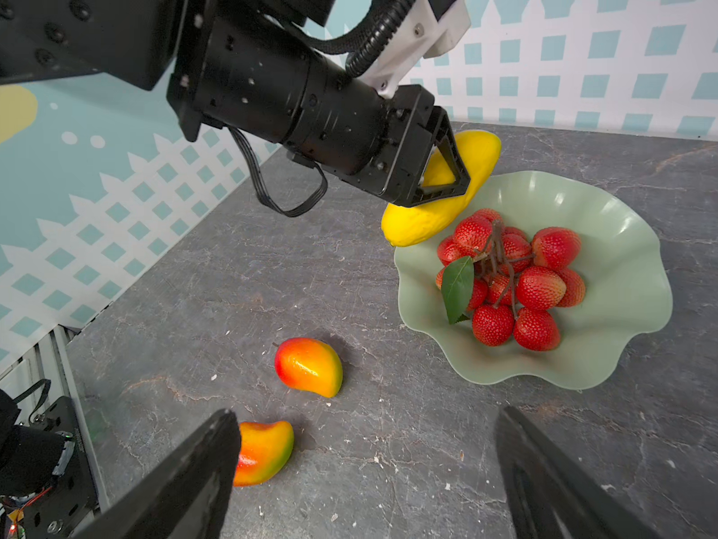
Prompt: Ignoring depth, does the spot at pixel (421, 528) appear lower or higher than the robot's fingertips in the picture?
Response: lower

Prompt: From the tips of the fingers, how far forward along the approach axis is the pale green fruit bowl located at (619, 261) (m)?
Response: 0.183 m

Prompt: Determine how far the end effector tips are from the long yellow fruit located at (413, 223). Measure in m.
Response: 0.193 m

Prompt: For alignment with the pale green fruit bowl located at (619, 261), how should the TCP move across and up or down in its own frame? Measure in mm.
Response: 227 mm right and 34 mm down

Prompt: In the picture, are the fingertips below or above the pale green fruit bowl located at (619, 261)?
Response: below

